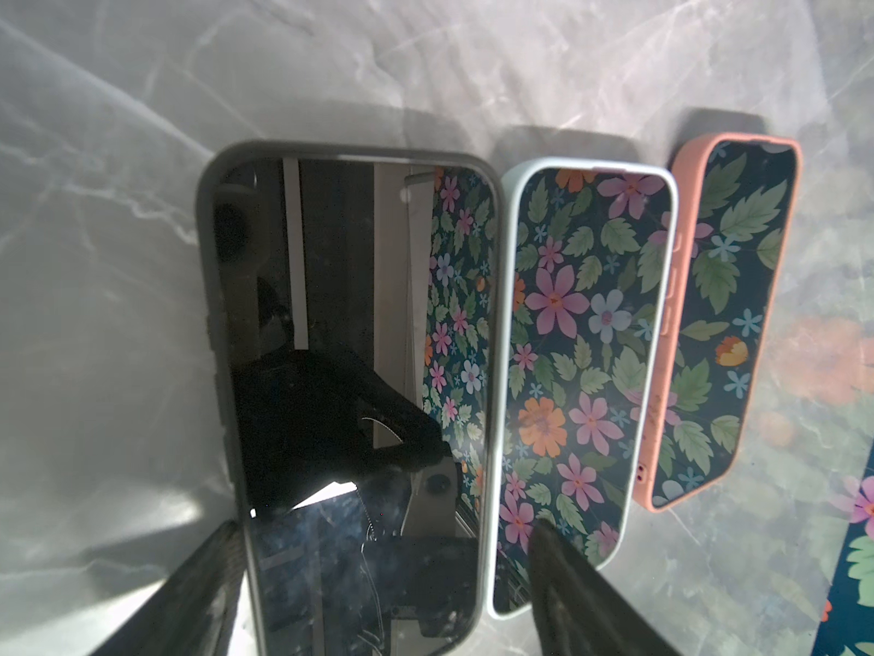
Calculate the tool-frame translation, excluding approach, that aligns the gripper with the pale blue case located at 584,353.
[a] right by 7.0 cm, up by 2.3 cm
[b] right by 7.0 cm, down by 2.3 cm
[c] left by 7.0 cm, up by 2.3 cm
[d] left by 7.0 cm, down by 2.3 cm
a
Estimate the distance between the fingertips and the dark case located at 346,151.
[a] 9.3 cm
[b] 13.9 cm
a
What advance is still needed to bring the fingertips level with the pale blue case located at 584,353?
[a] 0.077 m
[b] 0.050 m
b
